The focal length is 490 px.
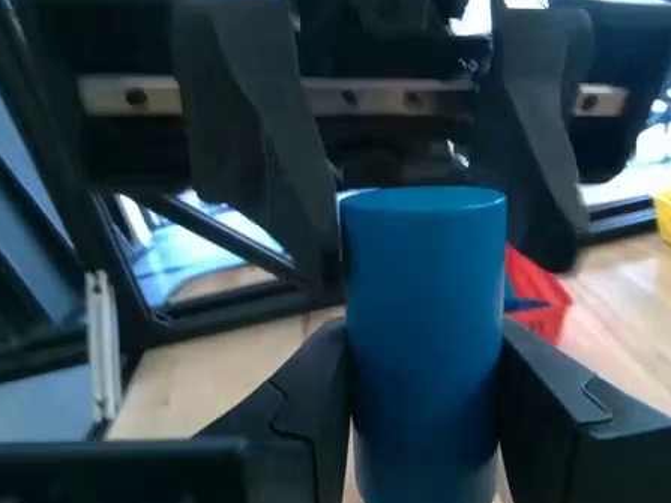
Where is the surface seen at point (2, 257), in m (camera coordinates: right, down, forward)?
(-1.548, 0.029, 2.365)

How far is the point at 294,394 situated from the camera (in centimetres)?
7.1

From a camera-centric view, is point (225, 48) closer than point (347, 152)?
Yes

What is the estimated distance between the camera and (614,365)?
1.271ft

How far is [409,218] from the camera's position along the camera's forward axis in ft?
0.259

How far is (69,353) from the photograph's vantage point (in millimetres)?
584

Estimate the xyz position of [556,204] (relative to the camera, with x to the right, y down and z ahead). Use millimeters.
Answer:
(45, -9, 96)

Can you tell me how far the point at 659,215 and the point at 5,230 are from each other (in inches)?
108.00

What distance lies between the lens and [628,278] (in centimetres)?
49.4

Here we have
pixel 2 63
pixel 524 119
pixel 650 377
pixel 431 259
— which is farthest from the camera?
pixel 2 63

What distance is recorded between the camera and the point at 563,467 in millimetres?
65

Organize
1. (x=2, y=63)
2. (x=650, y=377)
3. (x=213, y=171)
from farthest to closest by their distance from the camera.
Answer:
(x=2, y=63)
(x=650, y=377)
(x=213, y=171)

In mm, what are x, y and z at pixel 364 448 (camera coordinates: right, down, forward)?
(6, 39, 95)

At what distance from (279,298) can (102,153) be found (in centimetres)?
44.5

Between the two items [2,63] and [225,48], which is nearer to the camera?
[225,48]

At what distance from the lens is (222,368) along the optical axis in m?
0.515

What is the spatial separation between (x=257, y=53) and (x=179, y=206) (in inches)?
16.61

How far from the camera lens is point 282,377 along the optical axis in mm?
77

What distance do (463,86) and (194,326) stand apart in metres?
0.503

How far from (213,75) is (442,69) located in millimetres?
60

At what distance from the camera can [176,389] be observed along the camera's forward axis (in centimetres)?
49.8

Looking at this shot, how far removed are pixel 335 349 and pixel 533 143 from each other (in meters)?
0.059

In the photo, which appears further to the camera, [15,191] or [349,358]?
[15,191]
